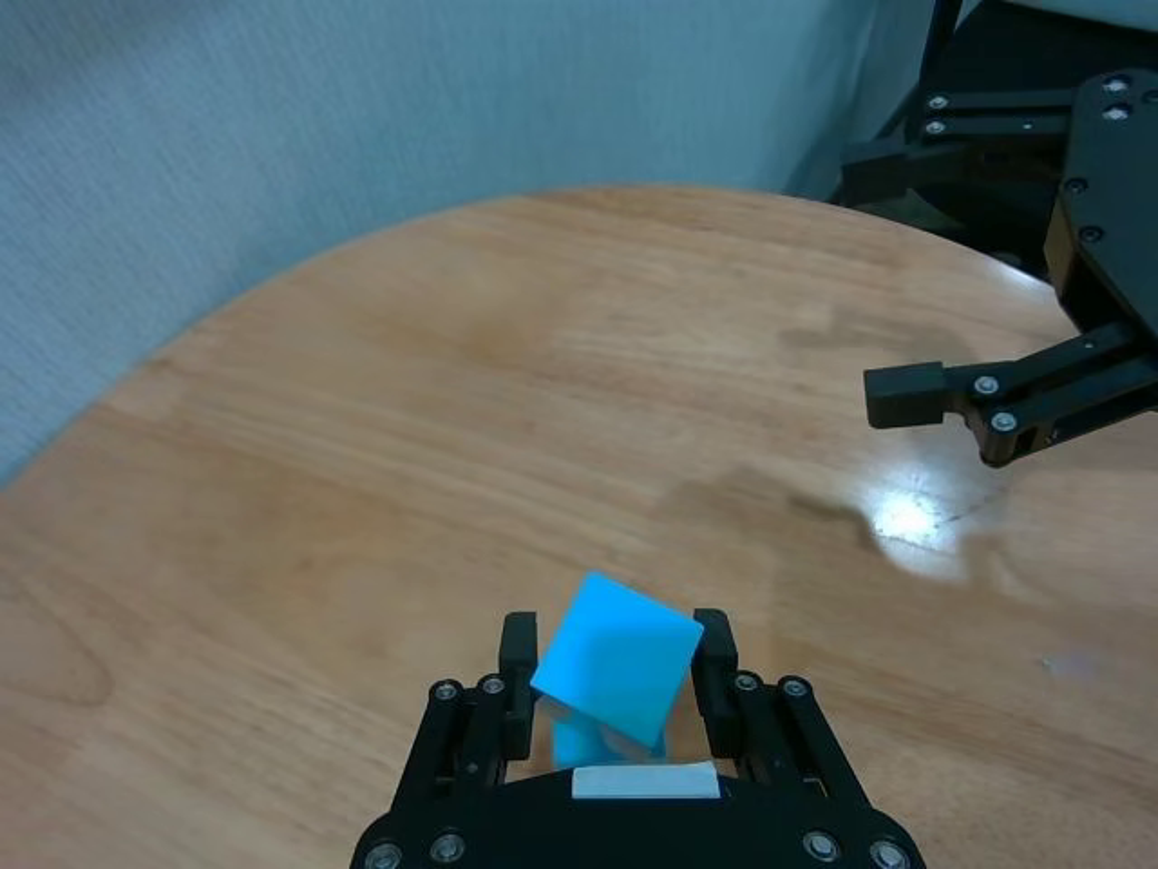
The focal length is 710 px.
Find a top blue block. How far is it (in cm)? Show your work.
Position in the image: (617, 659)
Edge pixels: (561, 627), (679, 688)
Size in pixels = √((679 − 561)² + (688 − 627)²) = 133 px
Physical size ≈ 2.7 cm
Distance from the camera = focal length × physical size ÷ size in pixels = 710 × 2.7 ÷ 133 = 14.4 cm
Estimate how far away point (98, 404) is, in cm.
34.2
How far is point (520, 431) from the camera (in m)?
0.314
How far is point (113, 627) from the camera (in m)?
0.281
